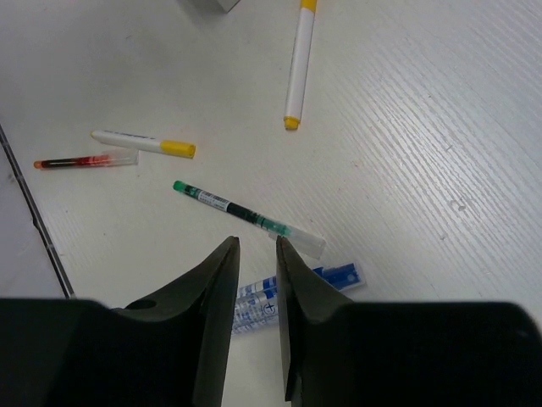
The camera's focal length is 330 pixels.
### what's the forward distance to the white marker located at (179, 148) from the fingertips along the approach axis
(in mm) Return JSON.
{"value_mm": 143}

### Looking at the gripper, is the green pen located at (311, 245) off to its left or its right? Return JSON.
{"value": "right"}

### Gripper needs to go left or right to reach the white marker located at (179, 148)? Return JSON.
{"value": "left"}

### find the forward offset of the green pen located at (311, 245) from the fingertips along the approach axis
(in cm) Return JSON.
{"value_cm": 5.5}

